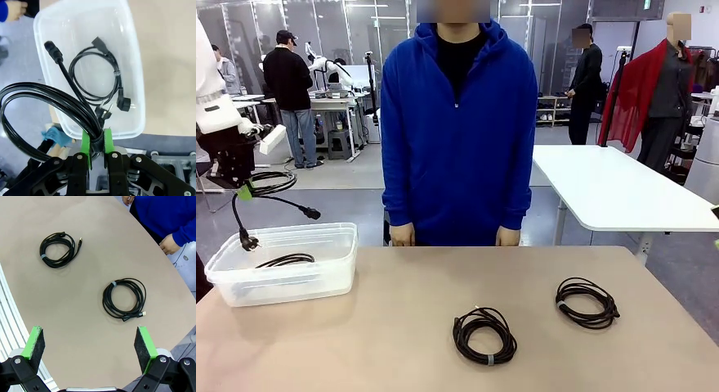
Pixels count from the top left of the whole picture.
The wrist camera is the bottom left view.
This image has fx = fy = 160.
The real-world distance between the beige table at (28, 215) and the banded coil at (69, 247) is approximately 9.8 inches.
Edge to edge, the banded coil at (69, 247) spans 5.2 inches.
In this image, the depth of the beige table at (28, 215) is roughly 24.2 inches.
